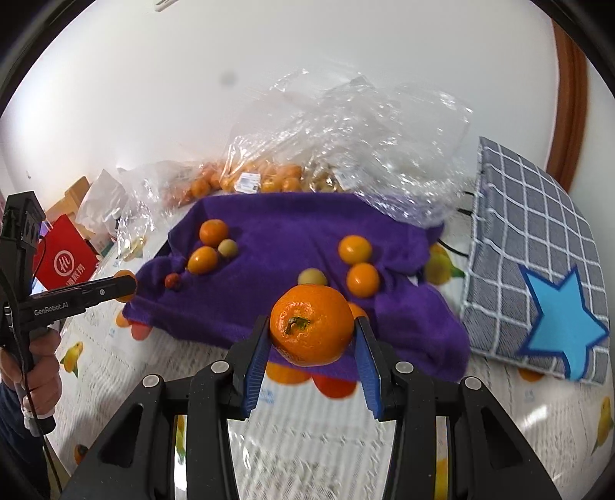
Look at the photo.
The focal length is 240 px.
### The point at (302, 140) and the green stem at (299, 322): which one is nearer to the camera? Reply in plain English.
Of the point at (302, 140) and the green stem at (299, 322), the lower depth value goes to the green stem at (299, 322).

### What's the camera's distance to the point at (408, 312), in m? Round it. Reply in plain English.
Seen from the camera, the point at (408, 312) lies at a depth of 0.18 meters.

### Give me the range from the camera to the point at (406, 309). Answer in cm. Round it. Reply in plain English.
The camera sees the point at (406, 309) at a depth of 18 centimeters.

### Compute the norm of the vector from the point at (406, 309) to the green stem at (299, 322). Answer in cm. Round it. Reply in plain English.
Measured point to point, the point at (406, 309) and the green stem at (299, 322) are 12 centimeters apart.

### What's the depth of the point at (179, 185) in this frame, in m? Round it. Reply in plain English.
In camera coordinates, the point at (179, 185) has a depth of 0.39 meters.

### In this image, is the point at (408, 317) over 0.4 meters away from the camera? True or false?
False.

